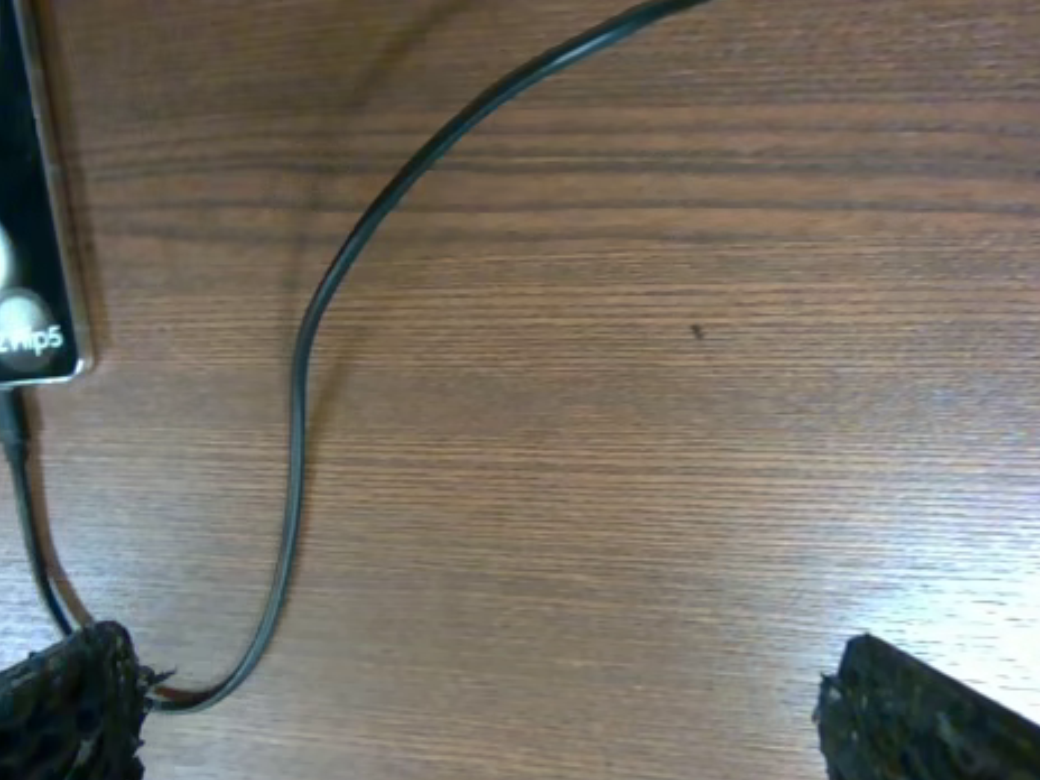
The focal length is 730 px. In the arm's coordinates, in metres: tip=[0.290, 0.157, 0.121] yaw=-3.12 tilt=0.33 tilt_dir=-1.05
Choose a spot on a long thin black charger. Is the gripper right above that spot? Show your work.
Long thin black charger: pixel (610, 32)
Spot straight below the gripper: (563, 456)
Offset right in the image ≈ 0.012 m
Offset up in the image ≈ 0.118 m
Image right, in the arm's axes = (cos(yaw), sin(yaw)) = (cos(-3.12), sin(-3.12)) = (-1.000, -0.022)
Image up, in the arm's axes = (-sin(yaw), cos(yaw)) = (0.022, -1.000)
Move = offset right * image right + offset up * image up = 0.012 * (-1.000, -0.022) + 0.118 * (0.022, -1.000) = (-0.009, -0.118) m
New position = tip + move = (0.290, 0.157) + (-0.009, -0.118) = (0.281, 0.039) m
Distance to move = sqrt((-0.009)^2 + (-0.118)^2) = 0.118 m
Lined up (within 0.02 m)? 0.118 >= 0.02, so no
